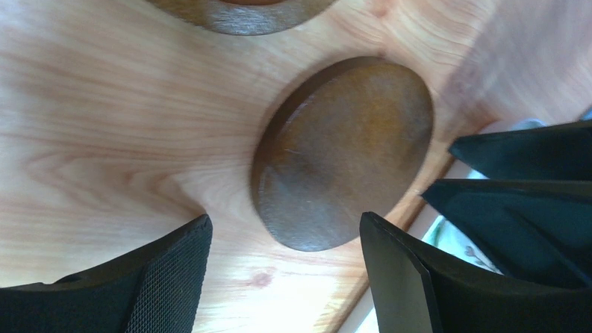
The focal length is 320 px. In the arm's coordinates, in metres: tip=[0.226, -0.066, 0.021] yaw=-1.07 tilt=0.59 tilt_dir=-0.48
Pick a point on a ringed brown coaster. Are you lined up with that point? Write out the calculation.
Ringed brown coaster: pixel (341, 151)
Going straight down, the gripper lands at: (276, 203)
Gap right in the picture ~ 0.035 m
Gap up in the picture ~ 0.020 m
Picture right, in the arm's axes = (cos(yaw), sin(yaw)) = (cos(-1.07), sin(-1.07)) = (0.480, -0.877)
Picture up, in the arm's axes = (-sin(yaw), cos(yaw)) = (0.877, 0.480)
Move = gap right * picture right + gap up * picture up = 0.035 * (0.480, -0.877) + 0.020 * (0.877, 0.480) = (0.034, -0.021) m
Target = tip + move = (0.226, -0.066) + (0.034, -0.021) = (0.260, -0.087) m
Distance to move = sqrt(0.034**2 + (-0.021)**2) = 0.040 m
Lined up (within 0.02 m)? 0.040 >= 0.02, so no
